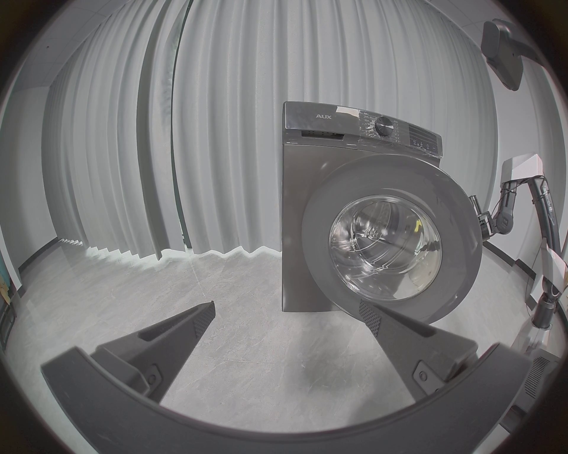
1. Camera-to-point at <193, 196> range? Tell me briefly.
Estimated at 37.2 in.
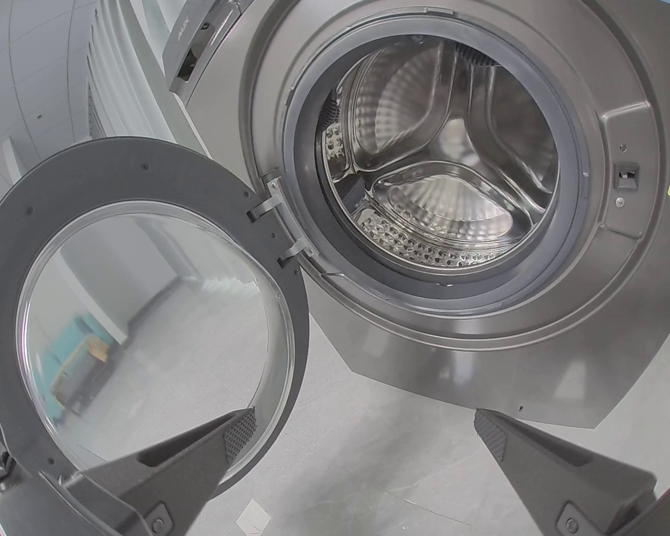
2. Camera-to-point at <171, 395> range? Tell me briefly.
Estimated at 36.1 in.
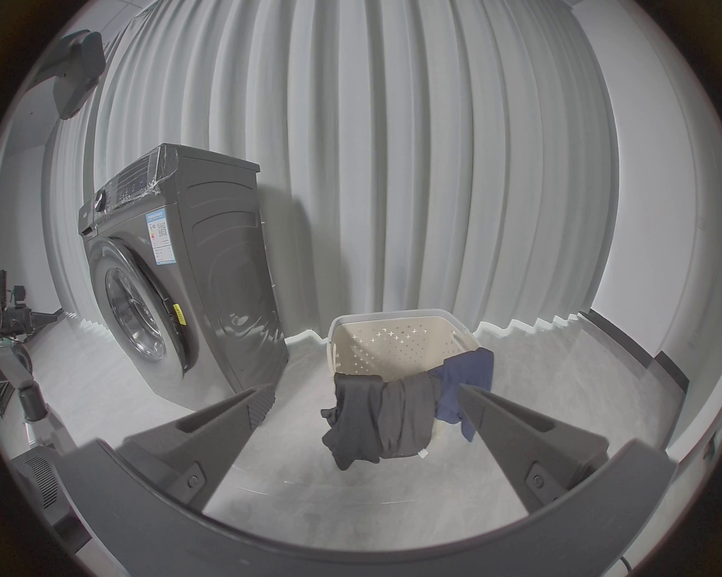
3. Camera-to-point at <311, 407> range? Tell me briefly.
Estimated at 25.5 in.
